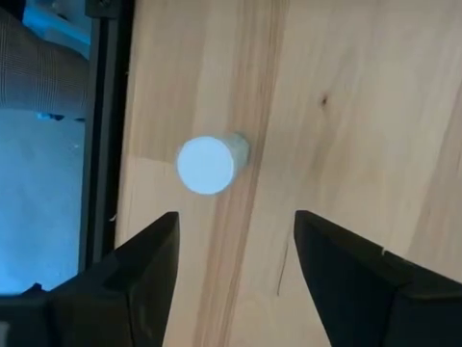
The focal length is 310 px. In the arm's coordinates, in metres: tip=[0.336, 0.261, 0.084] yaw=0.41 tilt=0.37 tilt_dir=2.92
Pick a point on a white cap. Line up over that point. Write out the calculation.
White cap: pixel (207, 163)
Where the gripper would land: (274, 179)
Error right in the picture ≈ -0.022 m
Error up in the picture ≈ 0.016 m
Picture right, in the arm's axes = (cos(yaw), sin(yaw)) = (cos(0.41), sin(0.41)) = (0.917, 0.399)
Picture up, in the arm's axes = (-sin(yaw), cos(yaw)) = (-0.399, 0.917)
Move = error right · picture right + error up · picture up = -0.022 · (0.917, 0.399) + 0.016 · (-0.399, 0.917) = (-0.027, 0.006) m
Goal = tip + move = (0.336, 0.261) + (-0.027, 0.006) = (0.309, 0.267) m
Length of the move = √((-0.027)² + 0.006²) = 0.028 m
Lined up before moving (within 0.02 m)? 0.028 ≥ 0.02, so no
